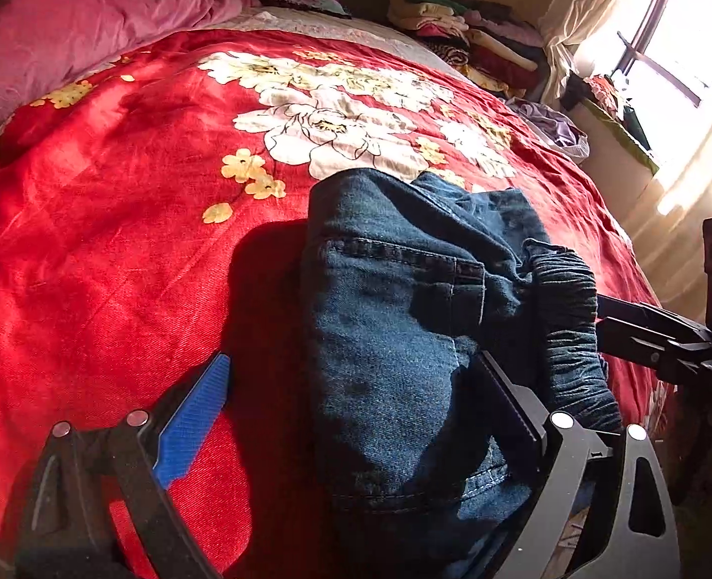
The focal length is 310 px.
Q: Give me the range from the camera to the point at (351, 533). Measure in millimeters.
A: about 79mm
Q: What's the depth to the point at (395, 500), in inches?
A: about 3.1in
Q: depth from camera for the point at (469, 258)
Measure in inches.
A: about 5.0in
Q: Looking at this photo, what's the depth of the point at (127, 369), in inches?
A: about 3.6in
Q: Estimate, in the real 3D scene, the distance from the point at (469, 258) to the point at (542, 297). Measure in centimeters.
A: about 4.2cm
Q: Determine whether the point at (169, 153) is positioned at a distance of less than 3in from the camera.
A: no
